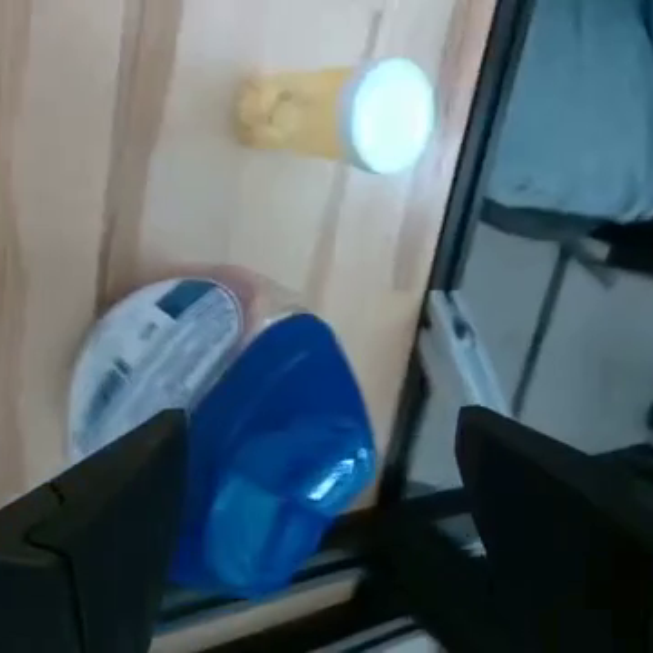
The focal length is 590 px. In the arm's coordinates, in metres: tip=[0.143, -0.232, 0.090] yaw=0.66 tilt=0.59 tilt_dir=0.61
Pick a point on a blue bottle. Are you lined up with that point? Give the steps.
Blue bottle: at (282, 470)
Spot straight below the gripper: (298, 417)
Error right in the image ~ -0.006 m
Error up in the image ~ -0.008 m
Image right, in the arm's axes = (cos(yaw), sin(yaw)) = (cos(0.66), sin(0.66)) = (0.790, 0.613)
Image up, in the arm's axes = (-sin(yaw), cos(yaw)) = (-0.613, 0.790)
Move = error right * image right + error up * image up = -0.006 * (0.790, 0.613) + (-0.008) * (-0.613, 0.790) = (0.000, -0.010) m
Target = tip + move = (0.143, -0.232) + (0.000, -0.010) = (0.143, -0.242) m
Distance to move = sqrt(0.000**2 + (-0.010)**2) = 0.010 m
Lined up (within 0.02 m)? 0.010 < 0.02, so yes
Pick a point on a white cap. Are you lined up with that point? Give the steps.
White cap: at (385, 102)
Spot straight below the gripper: (298, 417)
Error right in the image ~ 0.042 m
Error up in the image ~ 0.057 m
Image right, in the arm's axes = (cos(yaw), sin(yaw)) = (cos(0.66), sin(0.66)) = (0.790, 0.613)
Image up, in the arm's axes = (-sin(yaw), cos(yaw)) = (-0.613, 0.790)
Move = error right * image right + error up * image up = 0.042 * (0.790, 0.613) + 0.057 * (-0.613, 0.790) = (-0.002, 0.071) m
Target = tip + move = (0.143, -0.232) + (-0.002, 0.071) = (0.141, -0.161) m
Distance to move = sqrt((-0.002)**2 + 0.071**2) = 0.071 m
Lined up (within 0.02 m)? 0.071 >= 0.02, so no
